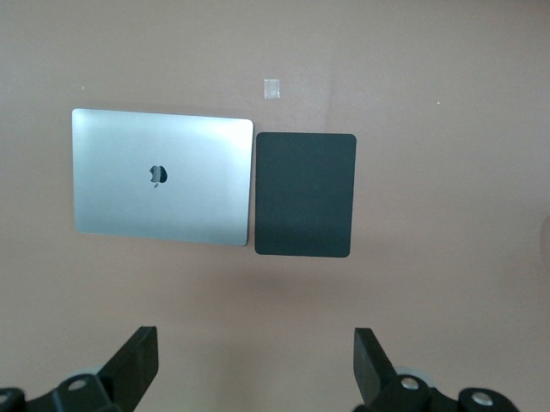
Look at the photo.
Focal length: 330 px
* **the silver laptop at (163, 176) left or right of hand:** Left.
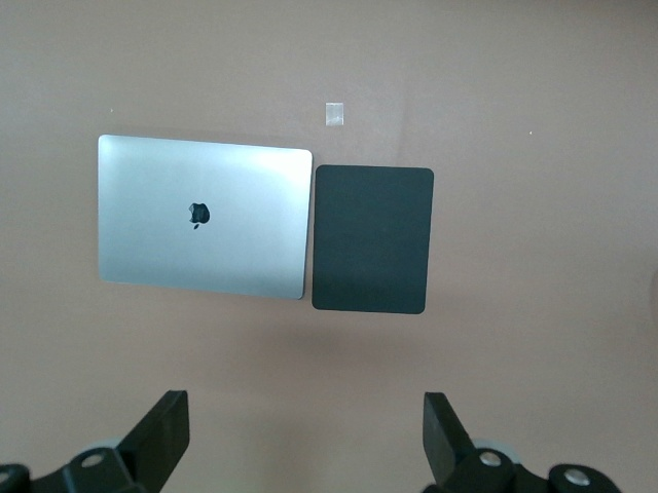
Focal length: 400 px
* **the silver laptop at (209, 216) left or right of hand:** Left.
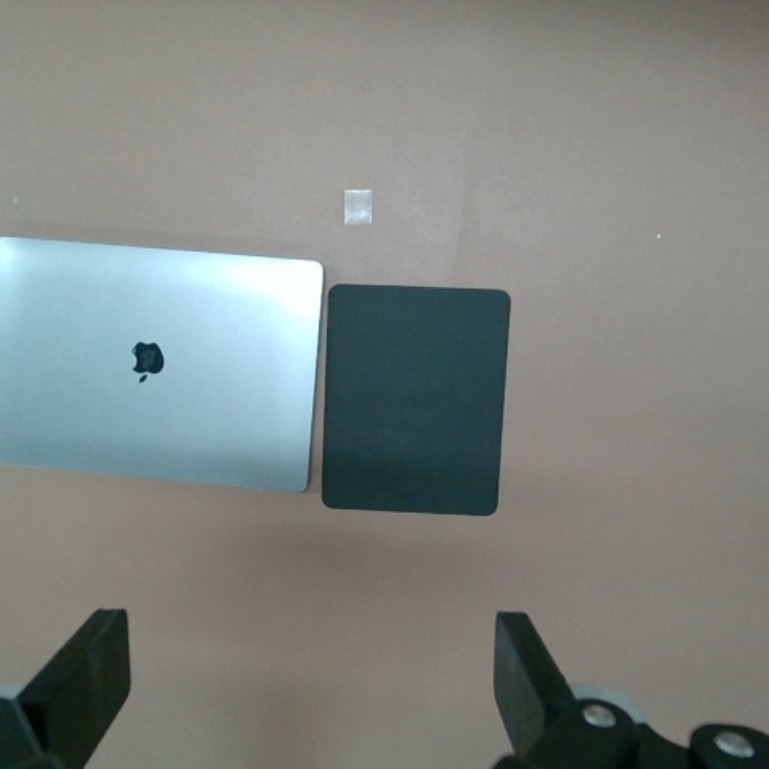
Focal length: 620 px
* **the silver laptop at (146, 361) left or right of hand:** Left.
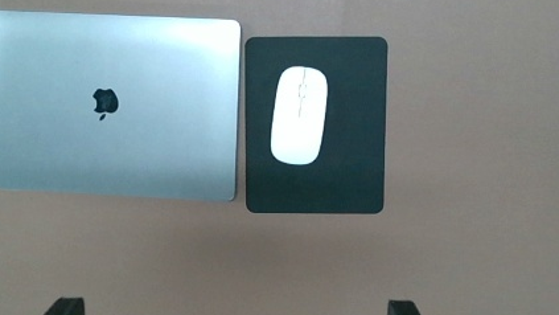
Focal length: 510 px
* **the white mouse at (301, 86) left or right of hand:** Right.
